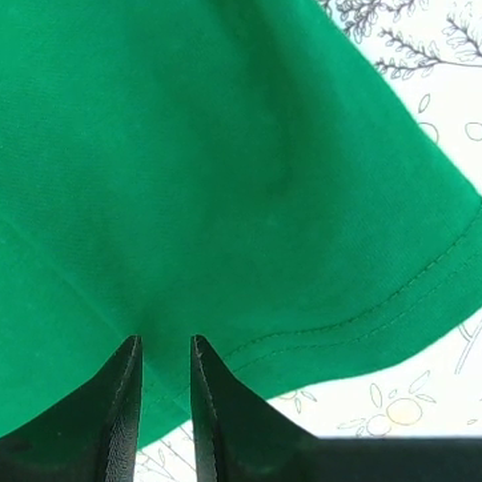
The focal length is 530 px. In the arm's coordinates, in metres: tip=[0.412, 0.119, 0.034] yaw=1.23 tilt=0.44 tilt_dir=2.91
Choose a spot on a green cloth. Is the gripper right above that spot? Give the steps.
Green cloth: at (23, 160)
Going straight down, the gripper lands at: (168, 314)
Error right in the picture ≈ -0.040 m
Error up in the picture ≈ 0.050 m
Picture right, in the arm's axes = (cos(yaw), sin(yaw)) = (cos(1.23), sin(1.23)) = (0.334, 0.942)
Picture up, in the arm's axes = (-sin(yaw), cos(yaw)) = (-0.942, 0.334)
Move = error right × picture right + error up × picture up = -0.040 × (0.334, 0.942) + 0.050 × (-0.942, 0.334) = (-0.060, -0.021) m
Target = tip + move = (0.412, 0.119) + (-0.060, -0.021) = (0.352, 0.098) m
Length of the move = √((-0.060)² + (-0.021)²) = 0.064 m
Lined up (within 0.02 m)? 0.064 ≥ 0.02, so no
